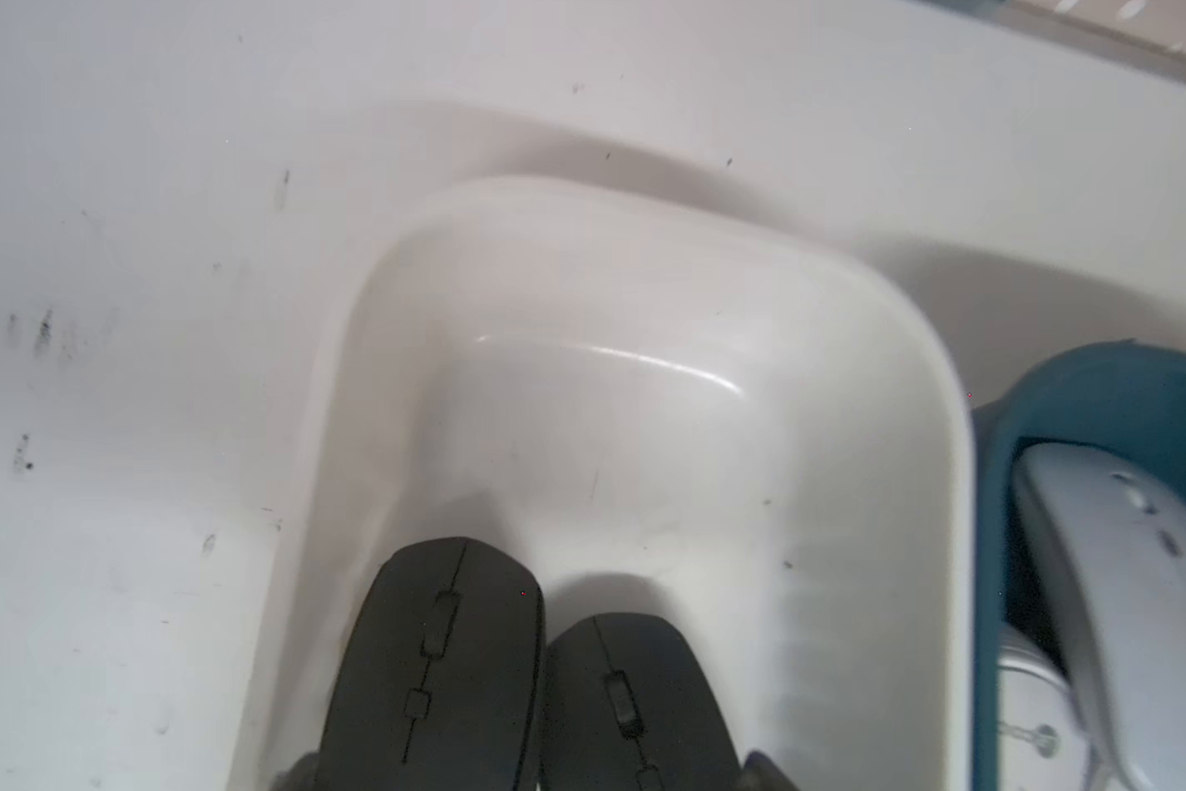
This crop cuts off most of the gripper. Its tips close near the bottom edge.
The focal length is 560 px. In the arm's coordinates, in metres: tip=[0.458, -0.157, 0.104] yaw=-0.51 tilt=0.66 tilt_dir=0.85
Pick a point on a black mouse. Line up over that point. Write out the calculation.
Black mouse: pixel (640, 758)
Where the gripper would land: (494, 699)
Error right in the picture ≈ 0.042 m
Error up in the picture ≈ -0.016 m
Picture right, in the arm's axes = (cos(yaw), sin(yaw)) = (cos(-0.51), sin(-0.51)) = (0.873, -0.488)
Picture up, in the arm's axes = (-sin(yaw), cos(yaw)) = (0.488, 0.873)
Move = error right * picture right + error up * picture up = 0.042 * (0.873, -0.488) + (-0.016) * (0.488, 0.873) = (0.029, -0.034) m
New position = tip + move = (0.458, -0.157) + (0.029, -0.034) = (0.487, -0.191) m
Length of the move = sqrt(0.029^2 + (-0.034)^2) = 0.045 m
Already lined up (within 0.02 m)? 0.045 >= 0.02, so no
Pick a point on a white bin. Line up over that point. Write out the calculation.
White bin: pixel (629, 388)
Where the gripper would land: (494, 699)
Error right in the picture ≈ 0.050 m
Error up in the picture ≈ 0.092 m
Picture right, in the arm's axes = (cos(yaw), sin(yaw)) = (cos(-0.51), sin(-0.51)) = (0.873, -0.488)
Picture up, in the arm's axes = (-sin(yaw), cos(yaw)) = (0.488, 0.873)
Move = error right * picture right + error up * picture up = 0.050 * (0.873, -0.488) + 0.092 * (0.488, 0.873) = (0.089, 0.056) m
New position = tip + move = (0.458, -0.157) + (0.089, 0.056) = (0.547, -0.101) m
Length of the move = sqrt(0.089^2 + 0.056^2) = 0.105 m
Already lined up (within 0.02 m)? 0.105 >= 0.02, so no
